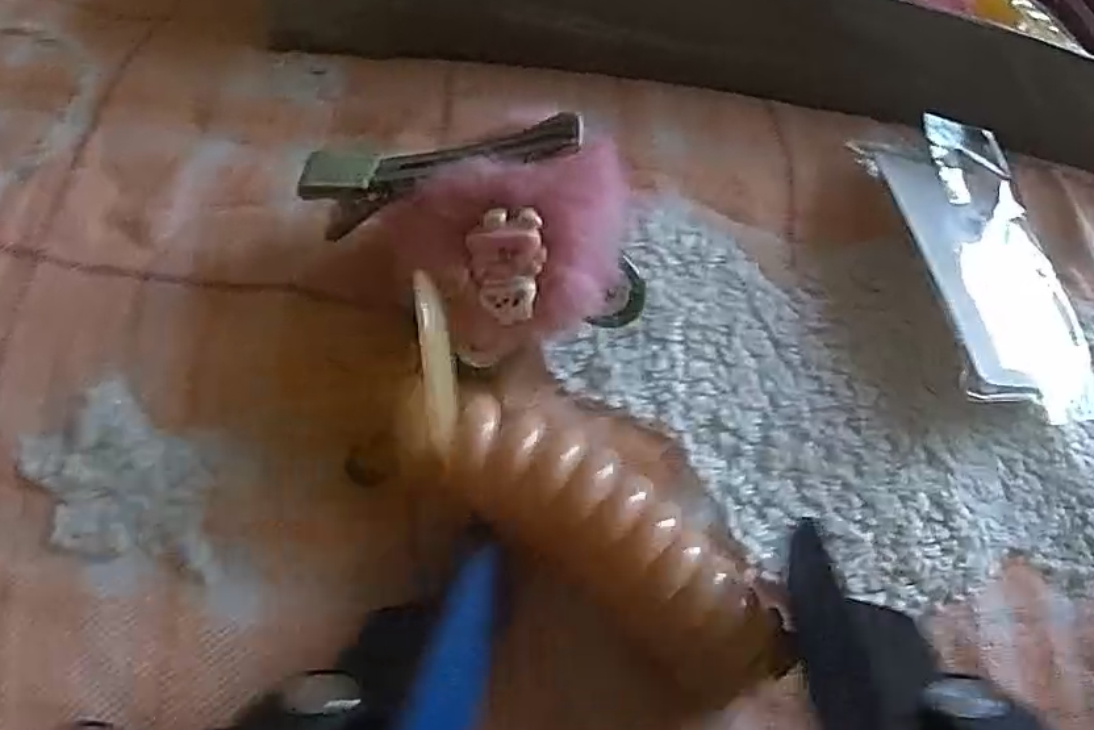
[request] Looking from the camera, where would a wedge on the plastic packet near (1001, 291) stop it from drifting sideways into the pink fluffy clip, right or left?
[reply] Left.
[request] Taking error as where the robot ended minus where it should be, in image x increasing rightward: if it should be at the plastic packet near (1001, 291) but ended at the pink fluffy clip, is the error positive or negative?
[reply] Negative.
[request] Assuming they are the same real size, which would fill less of this camera's frame, the plastic packet near (1001, 291) or the pink fluffy clip?
[reply] The plastic packet.
